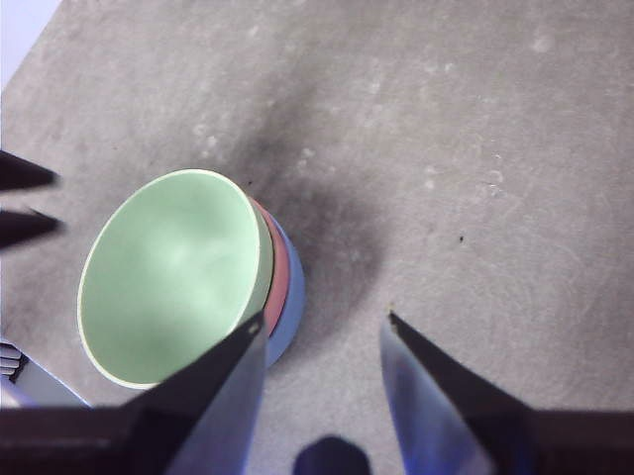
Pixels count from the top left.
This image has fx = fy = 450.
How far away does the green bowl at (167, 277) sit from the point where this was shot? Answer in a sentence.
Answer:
Seen from the camera, the green bowl at (167, 277) lies at a depth of 36.7 cm.
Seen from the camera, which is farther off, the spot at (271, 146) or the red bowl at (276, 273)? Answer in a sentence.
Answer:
For the spot at (271, 146) versus the red bowl at (276, 273), the deeper object is the spot at (271, 146).
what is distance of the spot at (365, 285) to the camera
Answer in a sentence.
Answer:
From where the picture was taken, the spot at (365, 285) is about 36.0 cm away.
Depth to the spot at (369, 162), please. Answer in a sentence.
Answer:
From the viewpoint of this photo, the spot at (369, 162) is 40.1 cm away.
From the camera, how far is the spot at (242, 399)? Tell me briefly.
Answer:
The spot at (242, 399) sits 10.1 cm from the camera.
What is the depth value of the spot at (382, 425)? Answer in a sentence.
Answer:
Relative to the camera, the spot at (382, 425) sits at a depth of 32.0 cm.
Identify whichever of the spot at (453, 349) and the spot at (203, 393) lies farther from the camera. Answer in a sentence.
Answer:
Of the spot at (453, 349) and the spot at (203, 393), the more remote from the camera is the spot at (453, 349).
